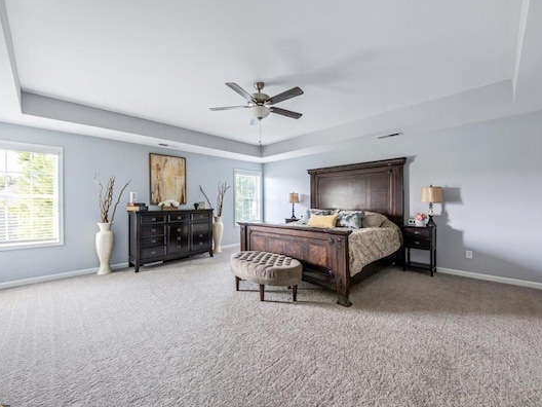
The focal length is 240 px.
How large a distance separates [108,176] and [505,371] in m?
5.77

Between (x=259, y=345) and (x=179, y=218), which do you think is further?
(x=179, y=218)

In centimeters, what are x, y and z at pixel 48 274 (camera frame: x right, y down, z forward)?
(-358, 116, 396)

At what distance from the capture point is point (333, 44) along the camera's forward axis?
2.35 m

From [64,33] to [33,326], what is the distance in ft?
9.17

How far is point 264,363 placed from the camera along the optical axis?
1.84 metres

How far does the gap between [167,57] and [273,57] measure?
1089 millimetres

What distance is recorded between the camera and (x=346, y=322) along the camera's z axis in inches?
96.9

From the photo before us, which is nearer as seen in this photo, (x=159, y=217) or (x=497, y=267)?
(x=497, y=267)

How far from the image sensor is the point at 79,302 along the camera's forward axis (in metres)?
3.04

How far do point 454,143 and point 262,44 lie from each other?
363 centimetres

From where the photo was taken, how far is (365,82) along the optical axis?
3079mm

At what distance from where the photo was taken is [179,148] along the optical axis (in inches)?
212

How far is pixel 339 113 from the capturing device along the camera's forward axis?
4134 mm

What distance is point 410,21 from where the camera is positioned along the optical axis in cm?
203

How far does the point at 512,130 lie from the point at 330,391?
4400mm

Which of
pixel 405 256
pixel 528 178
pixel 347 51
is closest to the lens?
pixel 347 51

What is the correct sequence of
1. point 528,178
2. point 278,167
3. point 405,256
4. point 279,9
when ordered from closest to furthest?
point 279,9
point 528,178
point 405,256
point 278,167

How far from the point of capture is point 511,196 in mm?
3571

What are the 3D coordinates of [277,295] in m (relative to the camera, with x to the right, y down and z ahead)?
(0.09, 1.21, 3.18)

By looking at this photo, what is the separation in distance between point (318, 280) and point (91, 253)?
401 centimetres

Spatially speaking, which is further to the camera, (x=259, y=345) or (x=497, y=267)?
(x=497, y=267)

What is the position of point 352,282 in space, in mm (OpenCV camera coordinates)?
(1081, 1039, 3192)
